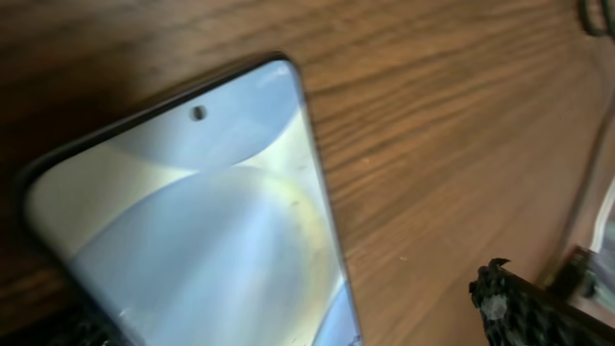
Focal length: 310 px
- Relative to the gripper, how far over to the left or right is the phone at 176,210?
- 37 mm to the left.
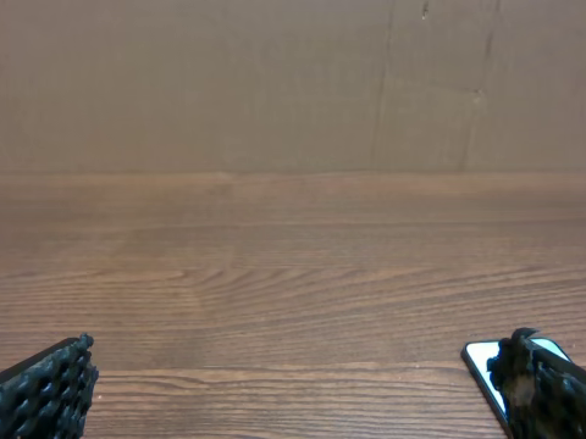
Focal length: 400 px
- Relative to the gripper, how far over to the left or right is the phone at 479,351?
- 152 mm to the right.
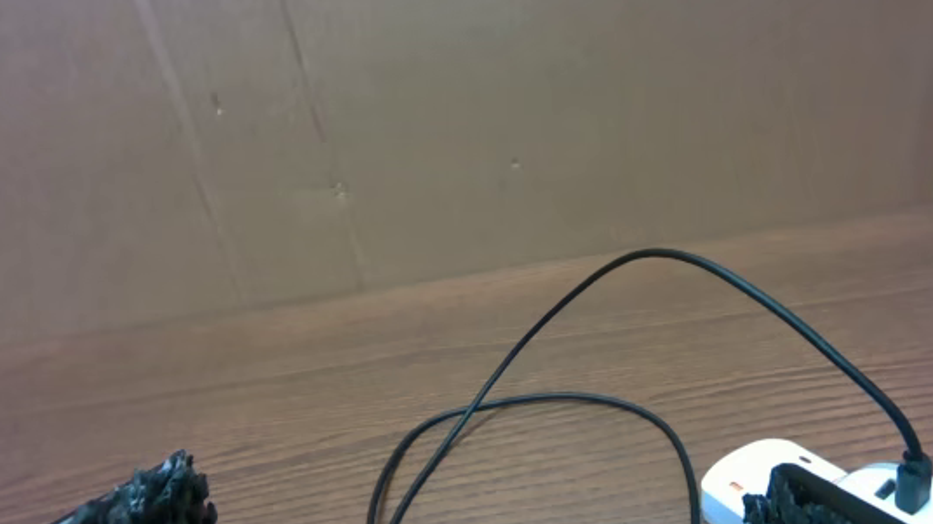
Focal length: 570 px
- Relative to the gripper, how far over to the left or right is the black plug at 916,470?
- 164 mm to the right.
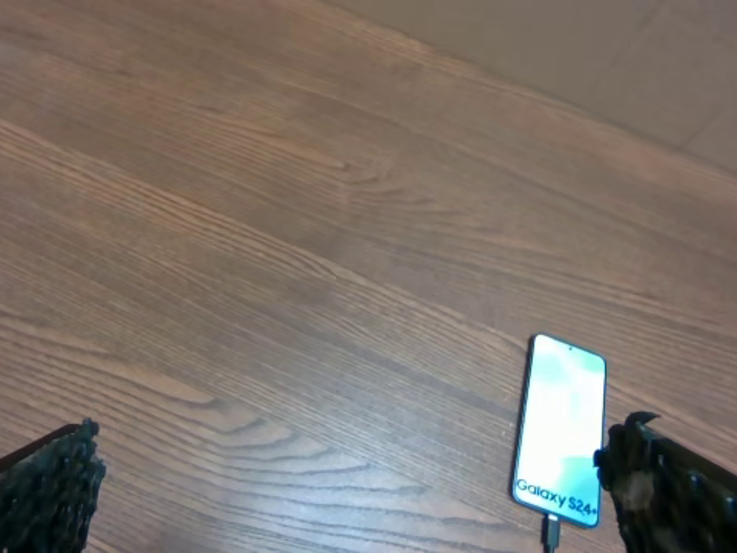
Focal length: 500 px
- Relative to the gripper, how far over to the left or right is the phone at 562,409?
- 202 mm to the right.
